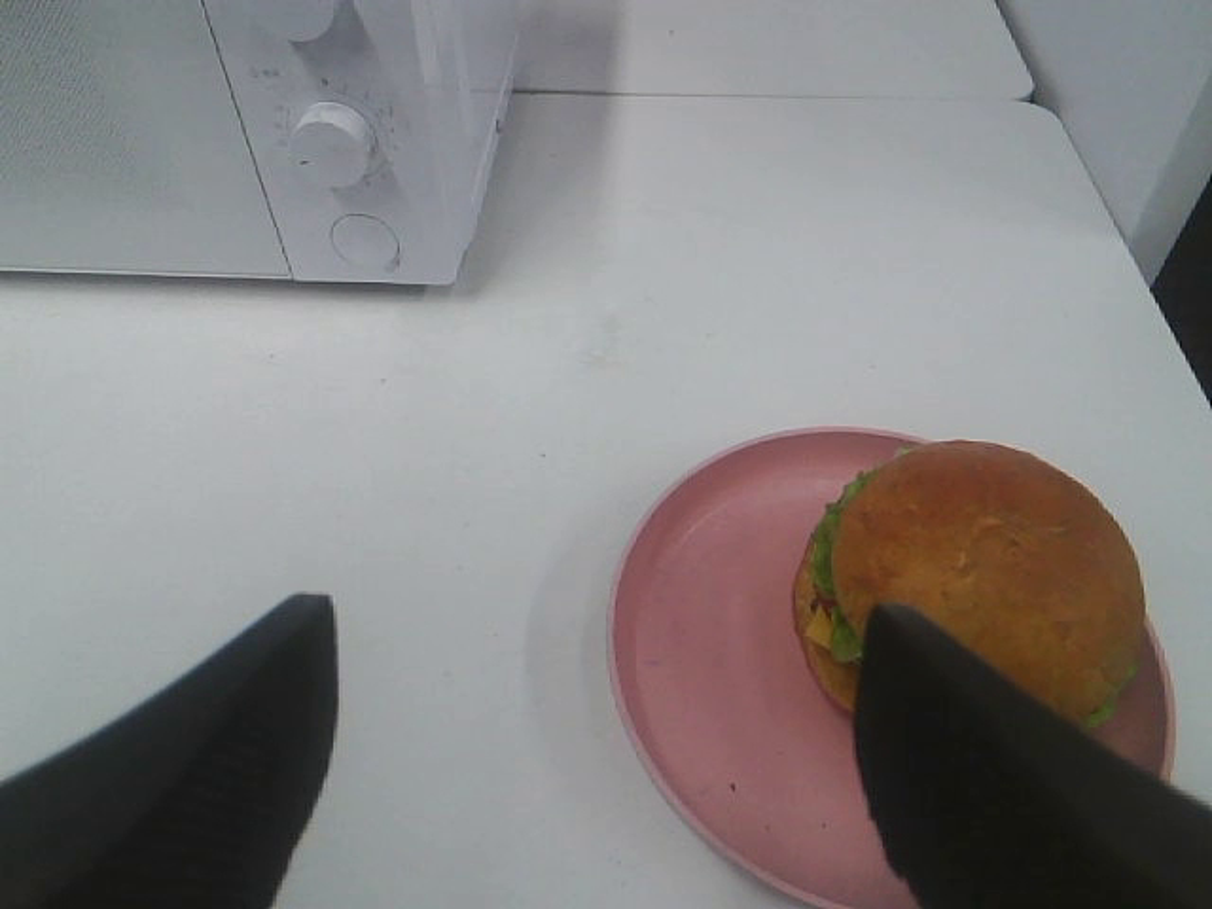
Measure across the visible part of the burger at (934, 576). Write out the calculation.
Actual size ~ 11.2 cm
Edge pixels: (799, 567), (1143, 591)
Apparent size = sqrt((1143 - 799)**2 + (591 - 567)**2) = 345 px
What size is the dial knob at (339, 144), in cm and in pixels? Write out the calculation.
Actual size ~ 3.9 cm
Edge pixels: (290, 144), (375, 144)
Apparent size = 375 - 290 = 85 px
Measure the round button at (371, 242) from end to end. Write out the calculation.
Actual size ~ 3.5 cm
Edge pixels: (334, 242), (398, 242)
Apparent size = 398 - 334 = 64 px
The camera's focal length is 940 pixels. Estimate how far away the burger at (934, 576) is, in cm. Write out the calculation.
Depth = focal length * actual size / apparent size = 940 * 11.2 / 345 = 30.5 cm
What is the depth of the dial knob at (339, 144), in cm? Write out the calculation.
Depth = focal length * actual size / apparent size = 940 * 3.9 / 85 = 43.1 cm
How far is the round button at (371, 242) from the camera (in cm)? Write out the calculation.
Depth = focal length * actual size / apparent size = 940 * 3.5 / 64 = 51.4 cm
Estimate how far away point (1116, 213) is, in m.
0.585
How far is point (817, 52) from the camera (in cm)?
72.2
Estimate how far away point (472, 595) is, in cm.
40.2
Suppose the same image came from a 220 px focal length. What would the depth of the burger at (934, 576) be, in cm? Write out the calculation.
Depth = focal length * actual size / apparent size = 220 * 11.2 / 345 = 7.1 cm
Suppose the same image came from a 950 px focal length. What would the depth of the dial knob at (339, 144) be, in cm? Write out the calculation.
Depth = focal length * actual size / apparent size = 950 * 3.9 / 85 = 43.6 cm
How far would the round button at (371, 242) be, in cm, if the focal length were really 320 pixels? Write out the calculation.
Depth = focal length * actual size / apparent size = 320 * 3.5 / 64 = 17.5 cm
